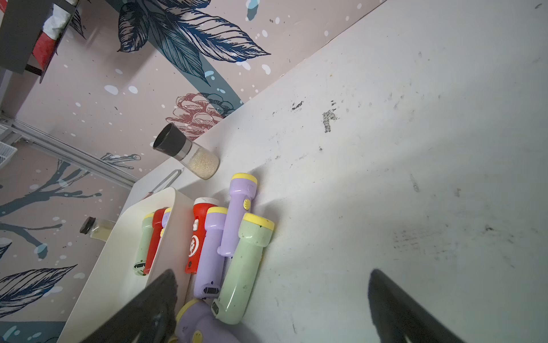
is the point at 108,204 behind the point at 461,49 depth-wise
(yes/no)
Yes.
Kindly provide the distance between the point at 364,161 and the point at 102,211. Round it. Reply in plain English.
distance from the point at 364,161 to the point at 102,211 is roughly 0.93 meters
Find the distance between the point at 362,84 and the camera. Round it. Reply in plain English.
Judging by eye, the point at 362,84 is 0.32 meters from the camera.
The point at 116,195 vs the point at 364,161: is the first one nearer the camera? (yes/no)
No.
Judging by depth only, is the point at 238,45 nearer to the viewer than the point at 102,211? (yes/no)
Yes.
What is the Euclidean distance between the point at 362,84 and the point at 238,45? Round it. Reply in plain English.
The point at 362,84 and the point at 238,45 are 0.33 meters apart.
